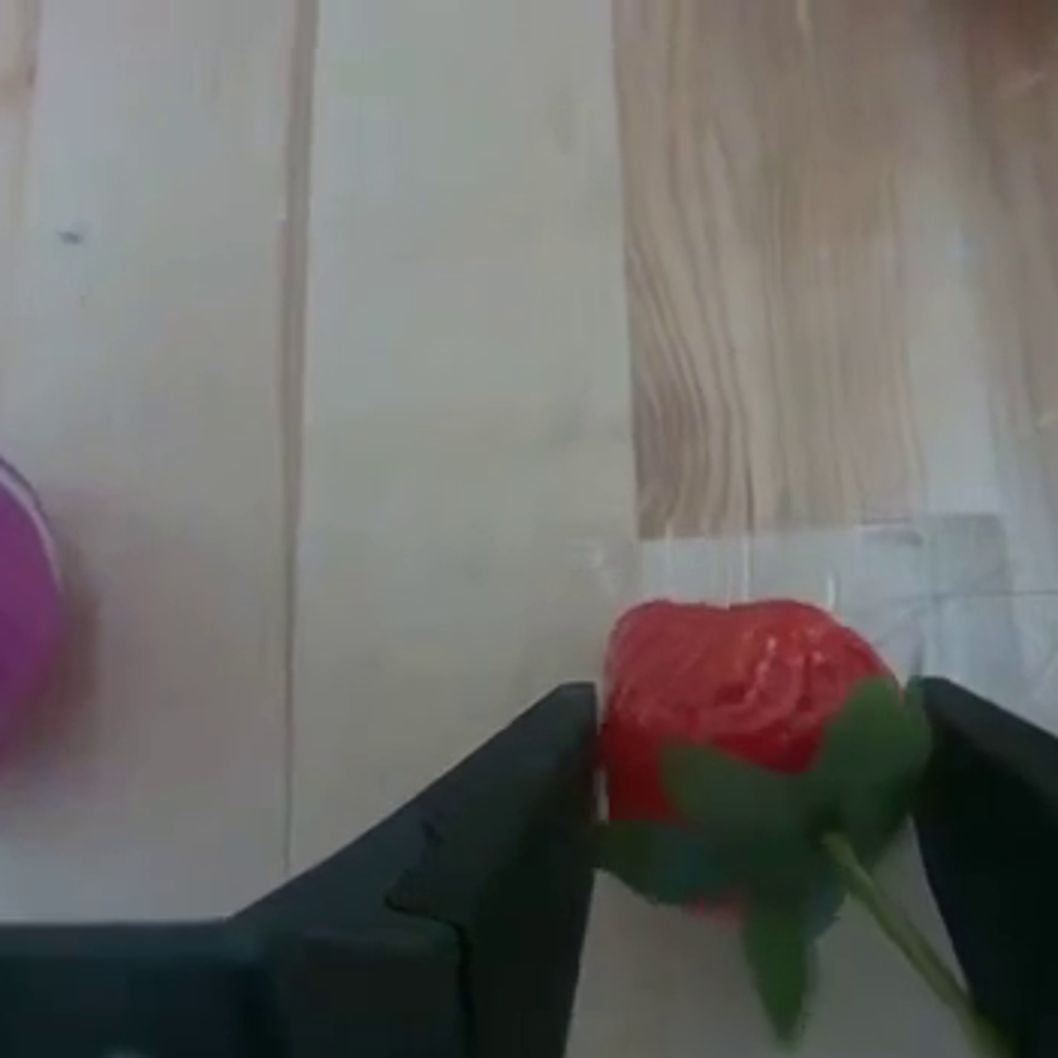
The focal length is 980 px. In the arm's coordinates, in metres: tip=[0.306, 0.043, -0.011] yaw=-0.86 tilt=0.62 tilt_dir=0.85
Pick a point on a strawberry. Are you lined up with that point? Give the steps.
Strawberry: pixel (743, 724)
Spot straight below the gripper: (757, 716)
Offset right in the image ≈ -0.002 m
Offset up in the image ≈ -0.002 m
Image right, in the arm's axes = (cos(yaw), sin(yaw)) = (cos(-0.86), sin(-0.86)) = (0.652, -0.758)
Image up, in the arm's axes = (-sin(yaw), cos(yaw)) = (0.758, 0.652)
Move = offset right · image right + offset up · image up = -0.002 · (0.652, -0.758) + (-0.002) · (0.758, 0.652) = (-0.003, 0.000) m
Target = tip + move = (0.306, 0.043) + (-0.003, 0.000) = (0.303, 0.043) m
Length of the move = √((-0.003)² + 0.000²) = 0.003 m
Lined up (within 0.02 m)? 0.003 < 0.02, so yes
